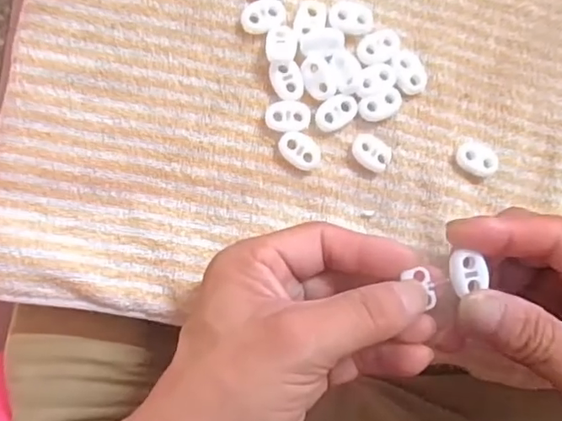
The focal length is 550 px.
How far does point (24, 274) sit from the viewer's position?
260mm

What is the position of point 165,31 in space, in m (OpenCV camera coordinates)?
(-0.058, -0.089, 0.276)

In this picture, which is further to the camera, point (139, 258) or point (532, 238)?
point (139, 258)

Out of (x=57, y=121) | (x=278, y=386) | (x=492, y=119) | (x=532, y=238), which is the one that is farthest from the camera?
(x=492, y=119)

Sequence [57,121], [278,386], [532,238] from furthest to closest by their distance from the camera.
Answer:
[57,121], [532,238], [278,386]

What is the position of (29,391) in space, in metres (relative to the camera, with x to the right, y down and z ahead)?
(-0.132, 0.095, 0.289)

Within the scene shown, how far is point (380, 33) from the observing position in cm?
28.6

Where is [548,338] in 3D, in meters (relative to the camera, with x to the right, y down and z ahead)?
(0.105, 0.050, 0.222)

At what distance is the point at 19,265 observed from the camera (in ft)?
0.852

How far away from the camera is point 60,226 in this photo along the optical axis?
0.873 ft

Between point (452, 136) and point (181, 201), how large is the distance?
5.71 inches

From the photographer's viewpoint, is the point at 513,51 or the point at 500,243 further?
the point at 513,51

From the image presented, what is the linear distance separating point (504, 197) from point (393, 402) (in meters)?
0.169

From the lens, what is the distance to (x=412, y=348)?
23.2 cm

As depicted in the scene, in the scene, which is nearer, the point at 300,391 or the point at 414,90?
the point at 300,391

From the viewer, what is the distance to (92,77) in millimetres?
270

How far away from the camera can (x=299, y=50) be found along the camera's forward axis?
27.7cm

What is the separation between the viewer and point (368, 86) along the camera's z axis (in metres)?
0.282

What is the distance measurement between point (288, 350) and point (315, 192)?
108mm

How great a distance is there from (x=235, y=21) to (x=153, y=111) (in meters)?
0.062

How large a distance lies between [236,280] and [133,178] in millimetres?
86

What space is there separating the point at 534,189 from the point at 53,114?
251mm

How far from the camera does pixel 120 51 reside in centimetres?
27.3
